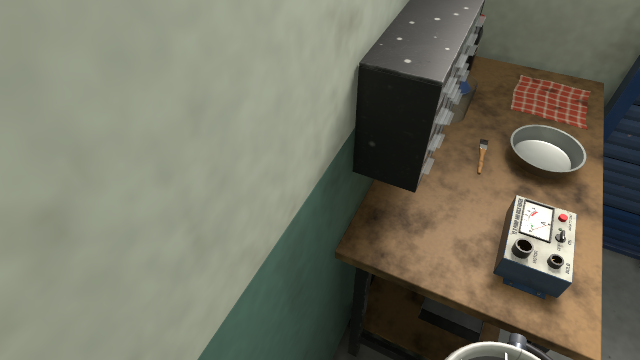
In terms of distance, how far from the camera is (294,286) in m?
0.818

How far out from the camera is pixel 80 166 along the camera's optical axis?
0.873ft

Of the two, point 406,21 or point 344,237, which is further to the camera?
point 344,237

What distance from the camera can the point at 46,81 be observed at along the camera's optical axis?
22.7 centimetres

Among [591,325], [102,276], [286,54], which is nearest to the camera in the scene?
[102,276]

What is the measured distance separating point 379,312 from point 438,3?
3.932ft

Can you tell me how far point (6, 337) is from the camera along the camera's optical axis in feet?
0.845

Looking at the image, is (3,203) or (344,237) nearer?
(3,203)

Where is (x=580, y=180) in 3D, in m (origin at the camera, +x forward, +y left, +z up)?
(1.191, -0.820, -0.002)

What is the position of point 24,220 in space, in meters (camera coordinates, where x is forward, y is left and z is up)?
(0.243, 0.189, -0.026)

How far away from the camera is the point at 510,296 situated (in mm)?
939

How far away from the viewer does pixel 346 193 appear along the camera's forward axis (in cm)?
96.6

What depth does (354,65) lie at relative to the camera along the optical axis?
71.3cm

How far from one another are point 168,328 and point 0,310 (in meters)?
0.207

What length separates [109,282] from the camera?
0.327 metres

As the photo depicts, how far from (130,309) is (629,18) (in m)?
1.841

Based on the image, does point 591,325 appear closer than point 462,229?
Yes

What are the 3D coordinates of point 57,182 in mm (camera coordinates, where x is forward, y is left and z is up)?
(254, 177, -2)

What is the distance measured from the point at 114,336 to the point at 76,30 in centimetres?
27.1

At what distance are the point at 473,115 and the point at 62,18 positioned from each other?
140.8 cm

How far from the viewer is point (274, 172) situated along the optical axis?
55.1 cm

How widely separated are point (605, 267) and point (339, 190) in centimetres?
185.2

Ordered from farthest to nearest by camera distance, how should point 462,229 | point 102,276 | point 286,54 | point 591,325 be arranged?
point 462,229 > point 591,325 > point 286,54 > point 102,276
